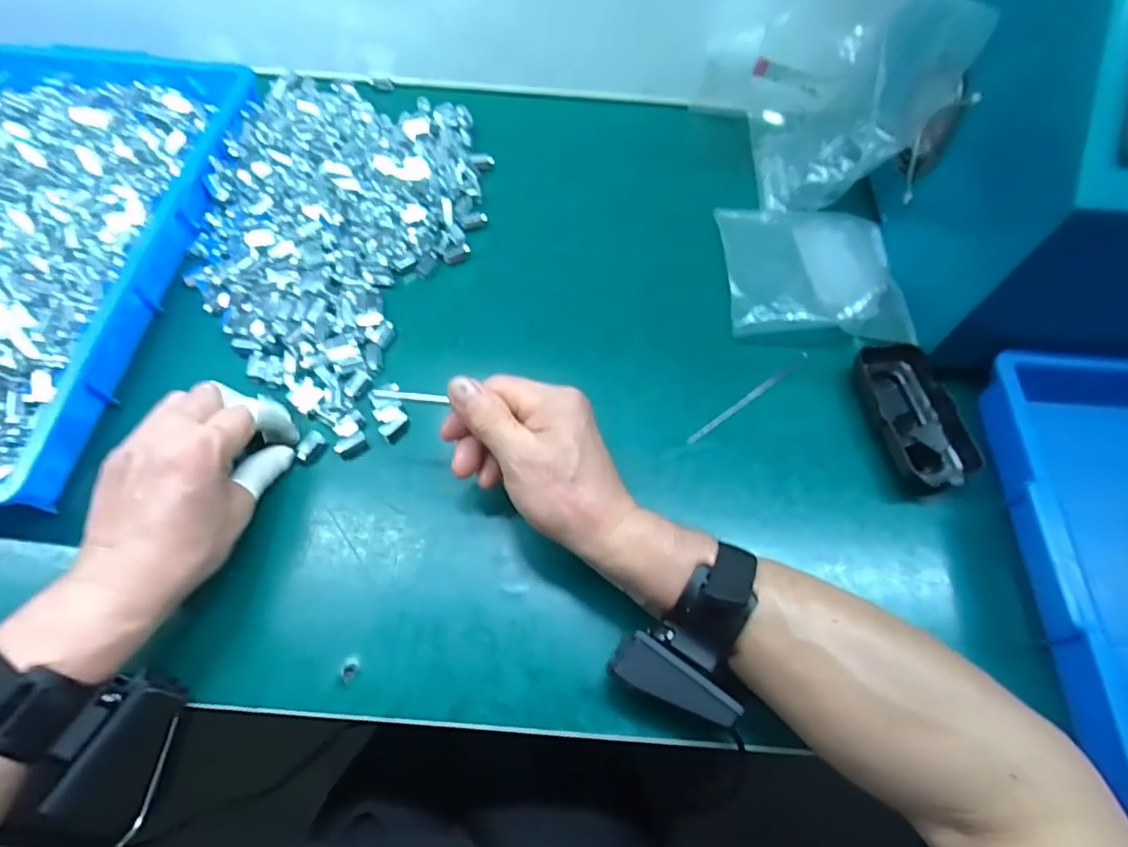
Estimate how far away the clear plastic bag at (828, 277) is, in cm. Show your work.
Opposite edges: (714, 212), (916, 343)
Actual size: about 19.6 cm
Size in the image = sqrt((916 - 714)^2 + (343 - 212)^2) = 241 px
Focal length: about 590 px
Distance from the camera = focal length * actual size / size in the image = 590 * 19.6 / 241 = 48.0 cm
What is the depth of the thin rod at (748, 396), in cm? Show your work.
Opposite edges: (686, 445), (808, 354)
Actual size: about 11.2 cm
Size in the image = sqrt((808 - 686)^2 + (445 - 354)^2) = 152 px
Distance from the camera = focal length * actual size / size in the image = 590 * 11.2 / 152 = 43.5 cm
